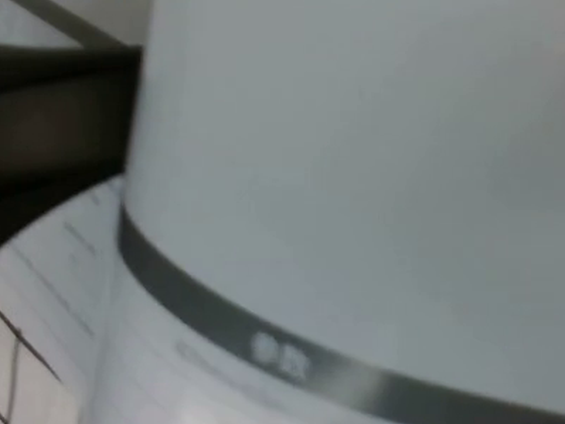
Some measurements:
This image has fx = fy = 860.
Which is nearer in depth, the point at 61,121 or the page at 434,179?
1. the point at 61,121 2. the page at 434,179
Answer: 2. the page at 434,179
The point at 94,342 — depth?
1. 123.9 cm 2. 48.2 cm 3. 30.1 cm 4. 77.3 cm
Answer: 3. 30.1 cm
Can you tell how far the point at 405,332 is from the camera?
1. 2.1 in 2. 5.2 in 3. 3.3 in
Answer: 2. 5.2 in
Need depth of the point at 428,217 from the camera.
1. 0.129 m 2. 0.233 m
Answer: 1. 0.129 m
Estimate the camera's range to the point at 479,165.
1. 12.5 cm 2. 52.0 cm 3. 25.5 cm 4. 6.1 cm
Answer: 1. 12.5 cm
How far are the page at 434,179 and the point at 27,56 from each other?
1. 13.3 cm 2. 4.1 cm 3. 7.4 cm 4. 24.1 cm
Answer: 1. 13.3 cm
